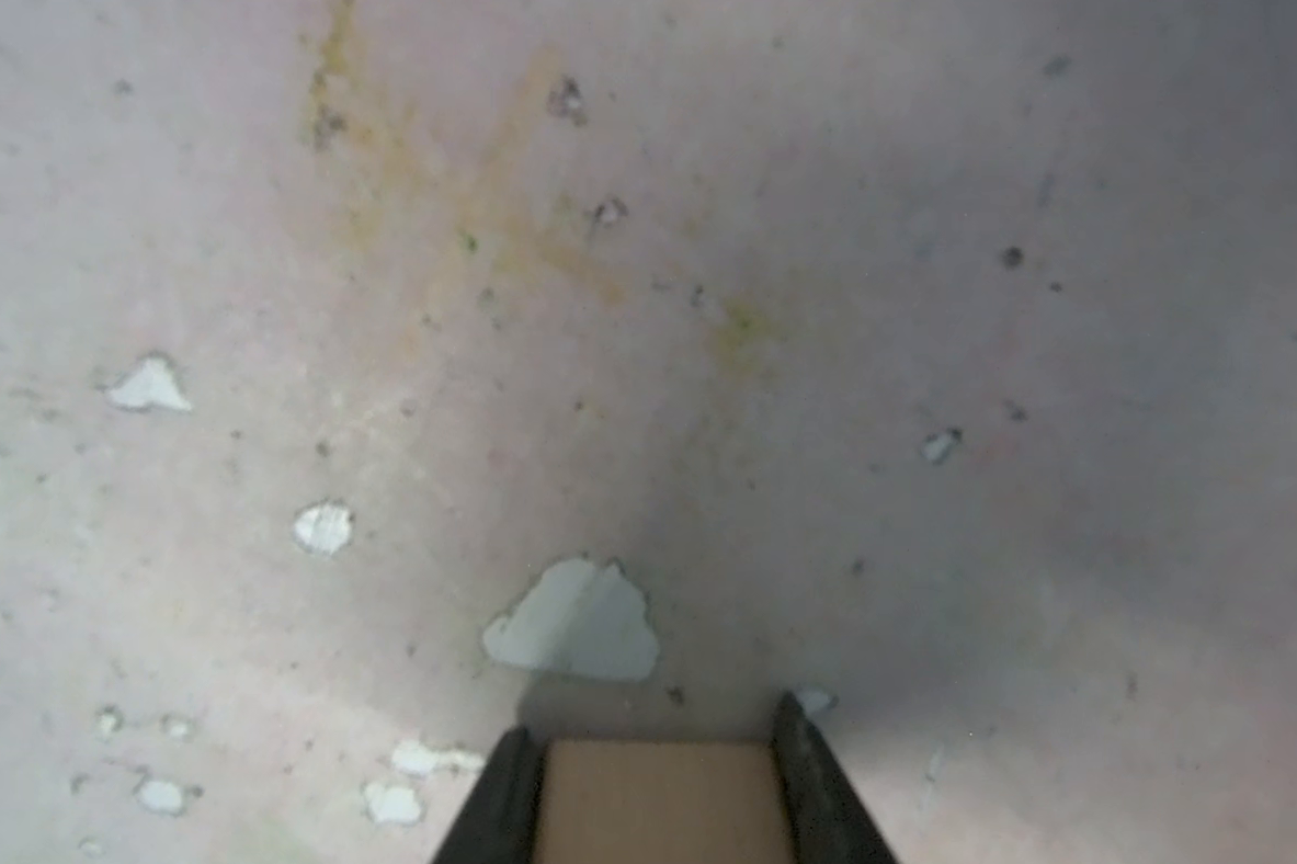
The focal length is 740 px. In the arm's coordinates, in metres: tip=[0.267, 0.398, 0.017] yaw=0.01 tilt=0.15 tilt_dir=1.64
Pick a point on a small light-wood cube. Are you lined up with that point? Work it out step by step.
Small light-wood cube: pixel (661, 859)
Spot straight below the gripper: (642, 750)
Offset right in the picture ≈ 0.002 m
Offset up in the picture ≈ 0.005 m, ignoring height (the point only appears below the landing spot because of the viewpoint)
Picture right, in the arm's axes = (cos(yaw), sin(yaw)) = (cos(0.01), sin(0.01)) = (1.000, 0.010)
Picture up, in the arm's axes = (-sin(yaw), cos(yaw)) = (-0.010, 1.000)
Move = offset right · picture right + offset up · picture up = 0.002 · (1.000, 0.010) + 0.005 · (-0.010, 1.000) = (0.002, 0.005) m
New position = tip + move = (0.267, 0.398) + (0.002, 0.005) = (0.269, 0.403) m
Length of the move = √(0.002² + 0.005²) = 0.005 m
Lined up (within 0.02 m)? 0.005 < 0.02, so yes
